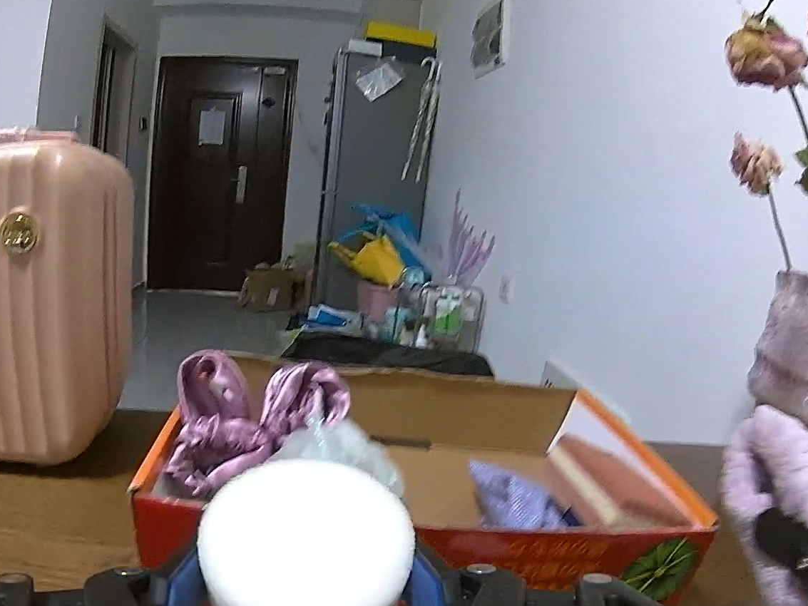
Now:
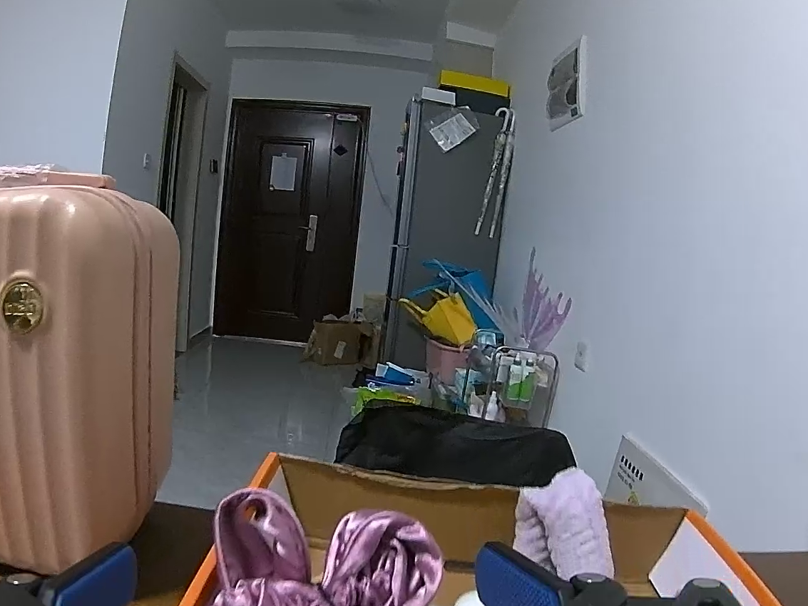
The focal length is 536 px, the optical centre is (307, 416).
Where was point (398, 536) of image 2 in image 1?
[315, 378]
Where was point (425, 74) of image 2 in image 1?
[352, 26]
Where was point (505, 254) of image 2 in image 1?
[431, 197]
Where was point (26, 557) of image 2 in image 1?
[19, 449]
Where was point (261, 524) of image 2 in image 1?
[212, 379]
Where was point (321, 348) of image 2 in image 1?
[255, 296]
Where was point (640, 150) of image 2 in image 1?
[559, 96]
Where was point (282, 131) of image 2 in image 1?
[210, 86]
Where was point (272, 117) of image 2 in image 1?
[200, 73]
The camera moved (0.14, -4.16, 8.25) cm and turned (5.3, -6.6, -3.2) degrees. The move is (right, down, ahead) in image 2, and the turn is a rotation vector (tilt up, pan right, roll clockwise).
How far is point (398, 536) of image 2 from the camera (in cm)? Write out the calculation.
Match in image 1: (315, 378)
Lens distortion: small
Without the rotation = (315, 378) rotated by (-5.3, 6.6, 3.2) degrees = (378, 430)
Parallax in y = 430 - 536 = -106 px
Pixels from centre = 430 - 416 = 14 px
Depth = (focal length * move down - pixels from centre * move ahead) / parallax = (536 * (-4.16) - 14 * 8.25) / (-106) = (-2229.76 - 115.5) / (-106) = -2345.26 / (-106) = 22.1 cm
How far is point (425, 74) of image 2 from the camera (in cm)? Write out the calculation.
Match in image 1: (352, 26)
Lens distortion: too large to triangulate
Depth: about 379.4 cm
